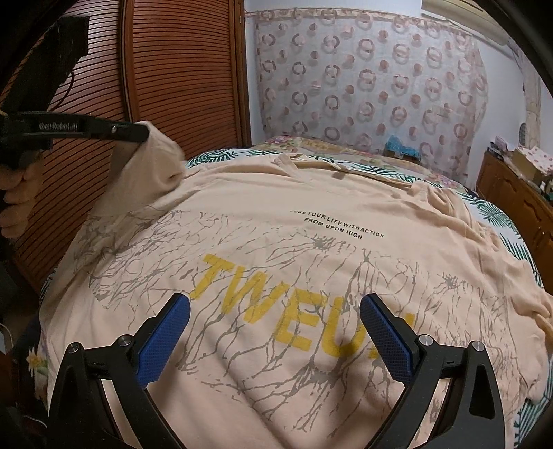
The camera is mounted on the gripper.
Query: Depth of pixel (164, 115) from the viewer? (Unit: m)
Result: 0.750
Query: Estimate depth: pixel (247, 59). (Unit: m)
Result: 1.533
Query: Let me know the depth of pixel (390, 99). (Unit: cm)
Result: 134.4
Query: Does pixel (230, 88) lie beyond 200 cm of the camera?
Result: No
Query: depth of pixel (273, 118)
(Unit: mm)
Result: 1961
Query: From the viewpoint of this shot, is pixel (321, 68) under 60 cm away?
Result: No
